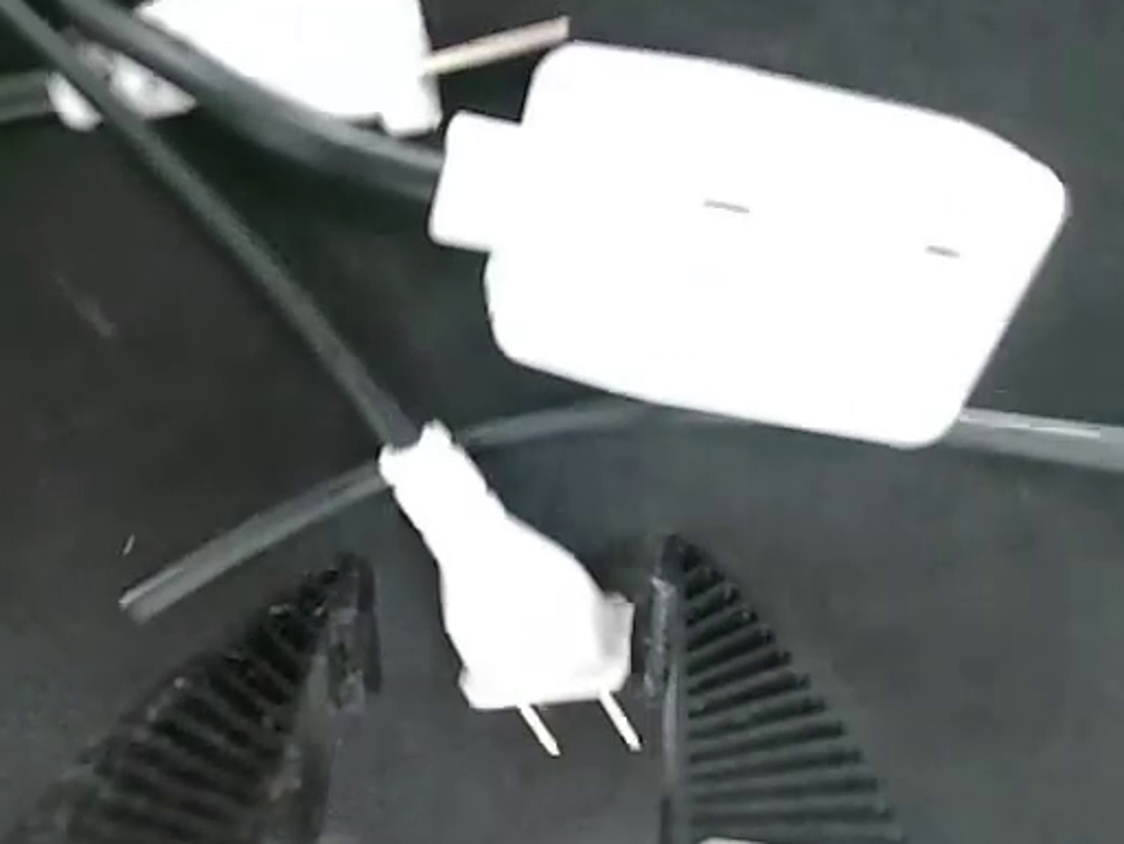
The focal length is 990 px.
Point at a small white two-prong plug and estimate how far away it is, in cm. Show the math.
Pixel: (524, 617)
Edges: (458, 654), (560, 546)
Size in pixels = sqrt((560 - 458)^2 + (654 - 546)^2) = 149 px
True size ≈ 2.0 cm
Depth = focal length * true size / size in pixels = 990 * 2.0 / 149 = 13.3 cm
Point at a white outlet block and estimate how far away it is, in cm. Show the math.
Pixel: (754, 244)
Edges: (441, 180), (1020, 304)
Size in pixels = sqrt((1020 - 441)^2 + (304 - 180)^2) = 592 px
True size ≈ 5.9 cm
Depth = focal length * true size / size in pixels = 990 * 5.9 / 592 = 9.9 cm
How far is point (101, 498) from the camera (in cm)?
13.8
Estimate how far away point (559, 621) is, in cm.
13.1
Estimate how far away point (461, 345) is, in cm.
12.4
